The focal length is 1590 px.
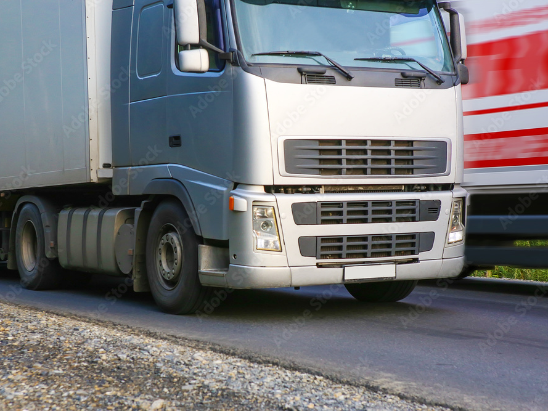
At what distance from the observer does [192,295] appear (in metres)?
14.5

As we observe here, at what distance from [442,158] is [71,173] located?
15.9 ft

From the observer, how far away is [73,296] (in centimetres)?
1861

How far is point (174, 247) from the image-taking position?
48.6ft

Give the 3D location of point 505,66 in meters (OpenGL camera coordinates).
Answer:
(2.50, 1.51, -17.19)

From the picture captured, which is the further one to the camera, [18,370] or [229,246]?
[229,246]

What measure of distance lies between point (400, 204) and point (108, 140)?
13.4 feet

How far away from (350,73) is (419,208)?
4.82 feet

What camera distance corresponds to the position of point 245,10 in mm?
13577

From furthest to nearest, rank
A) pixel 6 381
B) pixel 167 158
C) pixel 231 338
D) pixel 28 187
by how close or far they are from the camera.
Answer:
pixel 28 187, pixel 167 158, pixel 231 338, pixel 6 381

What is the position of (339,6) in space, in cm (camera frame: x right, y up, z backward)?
(59, 179, -1429)

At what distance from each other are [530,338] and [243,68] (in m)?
3.24

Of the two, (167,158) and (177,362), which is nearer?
(177,362)

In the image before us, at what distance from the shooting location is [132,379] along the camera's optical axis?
30.6 ft

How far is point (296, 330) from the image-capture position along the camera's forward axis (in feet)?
43.3

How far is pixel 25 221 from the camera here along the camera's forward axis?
20.3 meters

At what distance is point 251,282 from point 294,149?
3.88ft

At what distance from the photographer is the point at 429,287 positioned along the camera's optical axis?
2039 cm

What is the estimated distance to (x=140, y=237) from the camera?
52.0 feet

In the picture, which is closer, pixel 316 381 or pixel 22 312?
pixel 316 381

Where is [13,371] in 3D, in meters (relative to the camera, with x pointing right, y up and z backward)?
(-1.60, -1.02, -9.71)

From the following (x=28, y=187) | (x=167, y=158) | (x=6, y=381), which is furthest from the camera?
(x=28, y=187)

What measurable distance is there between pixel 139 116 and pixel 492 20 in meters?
4.24
